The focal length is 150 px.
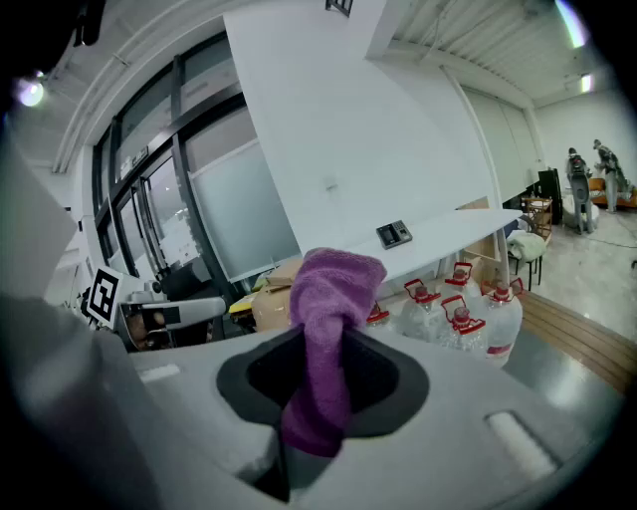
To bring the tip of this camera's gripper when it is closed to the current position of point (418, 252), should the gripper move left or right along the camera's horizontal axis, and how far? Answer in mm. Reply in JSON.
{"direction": "right", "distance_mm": 413}

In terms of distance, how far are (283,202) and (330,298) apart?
1052mm

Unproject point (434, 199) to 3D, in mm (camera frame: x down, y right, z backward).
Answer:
(-465, 1002, -1093)

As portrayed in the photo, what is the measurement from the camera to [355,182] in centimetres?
104.5

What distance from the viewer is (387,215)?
1.102 m

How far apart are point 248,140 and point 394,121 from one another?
138.9cm

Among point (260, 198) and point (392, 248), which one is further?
point (260, 198)

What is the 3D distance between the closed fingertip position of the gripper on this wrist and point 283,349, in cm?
3.5

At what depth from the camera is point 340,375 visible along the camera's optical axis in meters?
0.091

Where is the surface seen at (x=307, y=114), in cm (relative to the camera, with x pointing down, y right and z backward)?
(-106.5, -10.0, -91.1)

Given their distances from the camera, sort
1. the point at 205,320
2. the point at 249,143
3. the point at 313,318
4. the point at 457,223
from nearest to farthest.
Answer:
the point at 313,318, the point at 205,320, the point at 457,223, the point at 249,143

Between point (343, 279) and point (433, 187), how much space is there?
1492 mm

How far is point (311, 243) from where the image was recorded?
1.110 meters

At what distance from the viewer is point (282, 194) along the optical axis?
3.373 ft

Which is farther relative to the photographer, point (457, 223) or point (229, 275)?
point (229, 275)

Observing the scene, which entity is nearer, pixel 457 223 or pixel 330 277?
pixel 330 277

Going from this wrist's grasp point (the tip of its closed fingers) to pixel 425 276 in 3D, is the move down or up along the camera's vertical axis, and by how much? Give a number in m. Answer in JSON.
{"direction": "down", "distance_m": 0.091}

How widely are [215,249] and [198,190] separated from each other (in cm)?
68.2

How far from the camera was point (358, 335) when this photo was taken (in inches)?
3.40

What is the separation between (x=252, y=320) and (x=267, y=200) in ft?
3.550

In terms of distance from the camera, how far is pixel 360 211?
1.089 metres

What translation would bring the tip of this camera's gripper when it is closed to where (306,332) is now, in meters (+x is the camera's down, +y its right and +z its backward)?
(0.001, -0.003, 0.012)

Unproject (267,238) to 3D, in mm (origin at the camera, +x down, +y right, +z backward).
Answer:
(-139, -518, -1423)

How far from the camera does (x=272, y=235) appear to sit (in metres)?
1.418

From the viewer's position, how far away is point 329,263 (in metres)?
0.116

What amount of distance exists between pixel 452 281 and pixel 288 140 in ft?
4.535

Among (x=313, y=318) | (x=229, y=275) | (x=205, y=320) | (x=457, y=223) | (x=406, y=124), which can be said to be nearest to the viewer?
(x=313, y=318)
